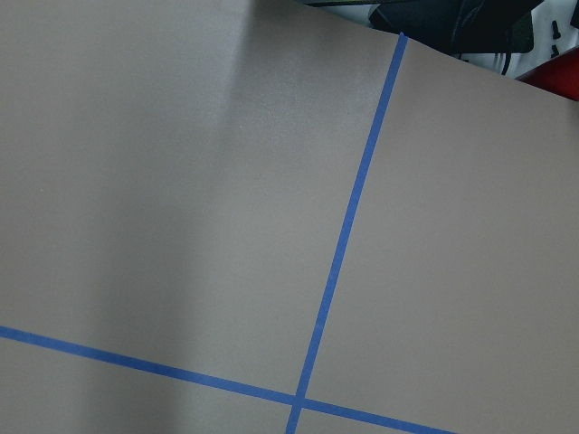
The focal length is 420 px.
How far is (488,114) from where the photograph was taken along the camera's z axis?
466mm

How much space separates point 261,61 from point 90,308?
302 millimetres

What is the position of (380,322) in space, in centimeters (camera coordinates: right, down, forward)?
(9.7, 11.4, 44.5)

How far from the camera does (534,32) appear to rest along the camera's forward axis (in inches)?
22.07

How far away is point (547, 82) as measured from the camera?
1.594 feet

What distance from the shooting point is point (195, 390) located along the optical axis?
41.8cm

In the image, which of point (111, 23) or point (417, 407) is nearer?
point (111, 23)

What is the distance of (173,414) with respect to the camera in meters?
0.41

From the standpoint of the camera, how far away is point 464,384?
45.7 cm

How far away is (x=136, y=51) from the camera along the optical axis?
0.42 m

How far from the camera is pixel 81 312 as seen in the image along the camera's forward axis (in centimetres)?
40.5

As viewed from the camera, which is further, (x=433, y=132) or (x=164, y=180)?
(x=433, y=132)

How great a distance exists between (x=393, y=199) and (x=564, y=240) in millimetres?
210

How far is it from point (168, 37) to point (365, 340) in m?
0.37

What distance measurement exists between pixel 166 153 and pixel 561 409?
0.52m

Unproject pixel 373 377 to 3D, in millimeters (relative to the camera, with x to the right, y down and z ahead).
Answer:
(88, 172, 443)

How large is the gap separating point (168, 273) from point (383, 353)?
0.24 metres

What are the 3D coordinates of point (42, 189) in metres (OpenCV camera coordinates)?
(-0.239, -0.025, 0.402)

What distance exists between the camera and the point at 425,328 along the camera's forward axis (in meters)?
0.45

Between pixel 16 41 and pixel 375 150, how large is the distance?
374 millimetres
